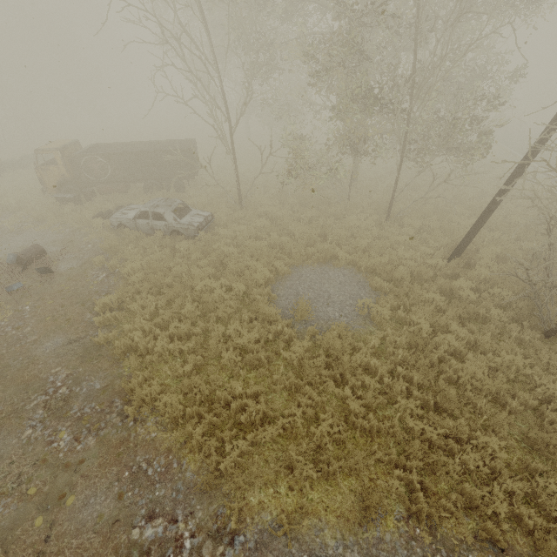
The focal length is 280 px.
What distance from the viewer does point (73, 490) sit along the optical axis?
15.9 feet

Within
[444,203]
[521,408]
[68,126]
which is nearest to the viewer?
[521,408]

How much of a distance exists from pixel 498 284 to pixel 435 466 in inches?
248

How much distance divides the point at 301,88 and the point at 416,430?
1586 centimetres

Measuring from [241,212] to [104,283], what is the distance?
6.45 meters

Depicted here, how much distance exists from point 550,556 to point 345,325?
4.75m

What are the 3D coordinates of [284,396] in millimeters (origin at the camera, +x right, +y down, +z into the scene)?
(126, 2630, 6211)

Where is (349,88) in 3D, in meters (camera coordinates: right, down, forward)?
(2.74, -7.33, 10.74)

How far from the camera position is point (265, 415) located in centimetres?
586

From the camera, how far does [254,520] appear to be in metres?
4.50

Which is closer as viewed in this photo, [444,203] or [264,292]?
[264,292]

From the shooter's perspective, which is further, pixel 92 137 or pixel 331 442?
pixel 92 137

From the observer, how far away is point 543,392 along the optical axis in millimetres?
5867

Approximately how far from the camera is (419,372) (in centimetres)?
614

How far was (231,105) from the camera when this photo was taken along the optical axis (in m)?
29.9

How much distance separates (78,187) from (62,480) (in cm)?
1509

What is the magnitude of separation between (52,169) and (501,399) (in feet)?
66.5

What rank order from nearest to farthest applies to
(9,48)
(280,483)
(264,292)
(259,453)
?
1. (280,483)
2. (259,453)
3. (264,292)
4. (9,48)

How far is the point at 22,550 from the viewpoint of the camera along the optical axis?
4254 millimetres

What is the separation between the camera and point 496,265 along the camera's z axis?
958 centimetres

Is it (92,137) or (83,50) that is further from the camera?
(83,50)

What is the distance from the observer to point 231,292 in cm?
849
